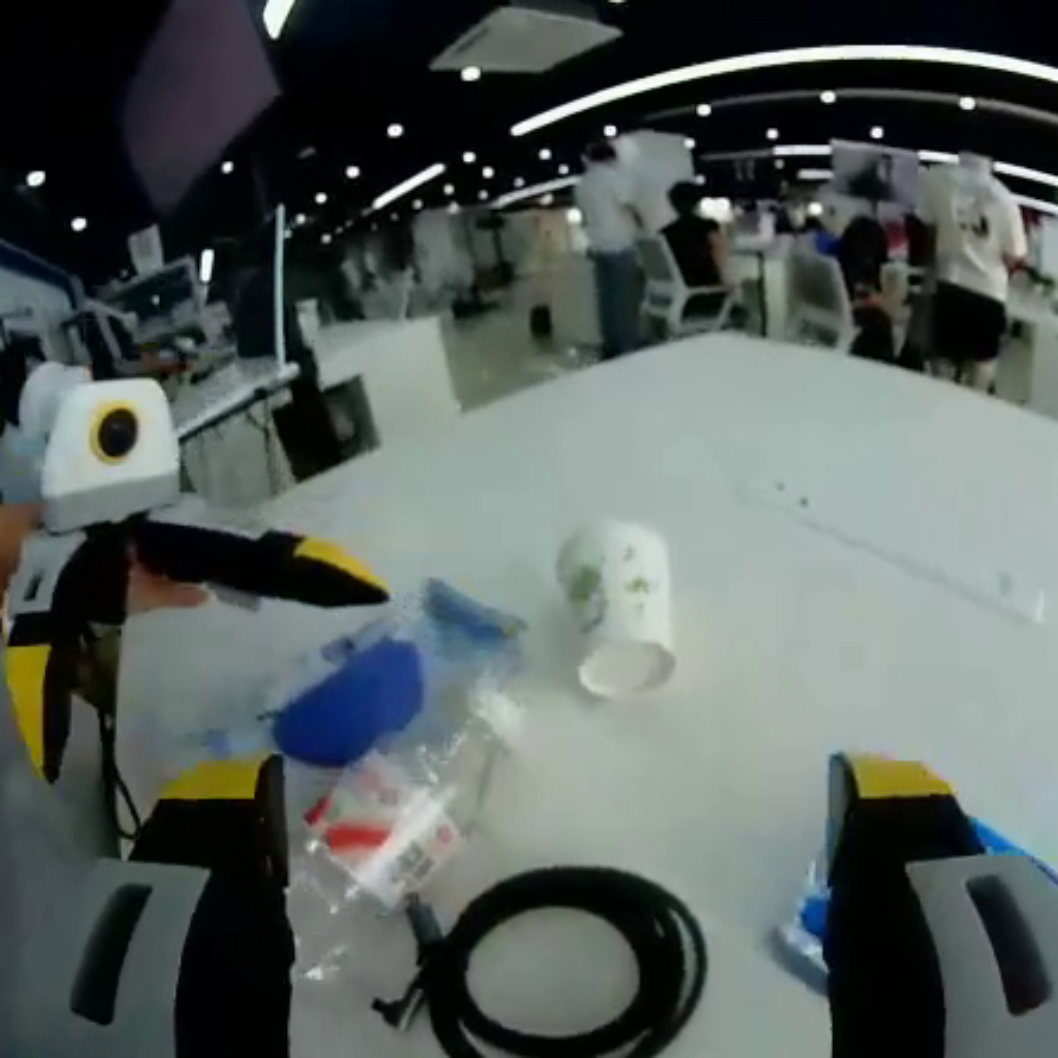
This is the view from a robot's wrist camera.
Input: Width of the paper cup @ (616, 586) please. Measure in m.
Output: 0.051 meters
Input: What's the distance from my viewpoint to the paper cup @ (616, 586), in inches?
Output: 10.5 inches
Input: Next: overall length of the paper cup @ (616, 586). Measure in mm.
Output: 102 millimeters
